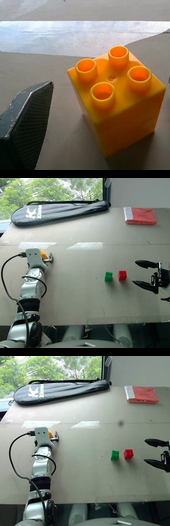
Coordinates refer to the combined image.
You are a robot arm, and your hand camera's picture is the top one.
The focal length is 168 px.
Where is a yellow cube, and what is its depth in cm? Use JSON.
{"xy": [117, 96], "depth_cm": 7.1}
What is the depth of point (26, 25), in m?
0.211
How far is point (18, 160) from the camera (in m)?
0.060
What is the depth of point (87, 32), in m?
0.178
